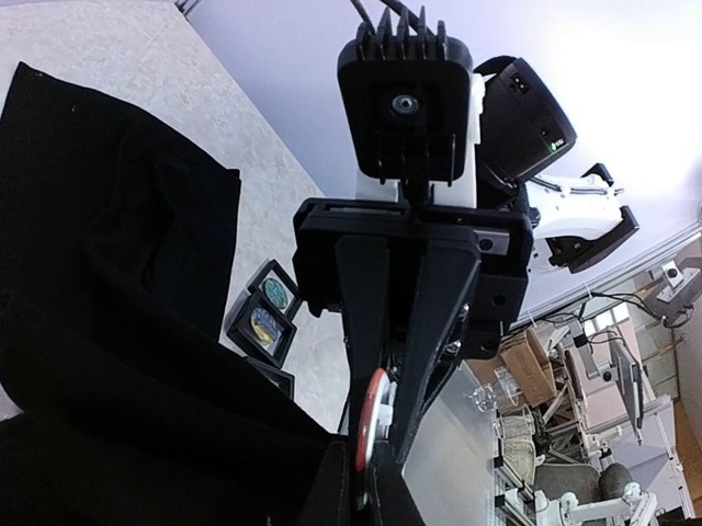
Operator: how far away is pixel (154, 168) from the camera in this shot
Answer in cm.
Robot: 38.6 cm
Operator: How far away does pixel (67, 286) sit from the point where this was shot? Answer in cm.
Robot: 25.3 cm
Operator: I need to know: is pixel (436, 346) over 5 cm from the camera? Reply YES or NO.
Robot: YES
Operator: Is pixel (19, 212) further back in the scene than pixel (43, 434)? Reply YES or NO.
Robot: YES
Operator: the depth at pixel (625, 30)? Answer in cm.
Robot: 49.1 cm
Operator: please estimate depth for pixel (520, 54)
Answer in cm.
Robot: 57.8 cm
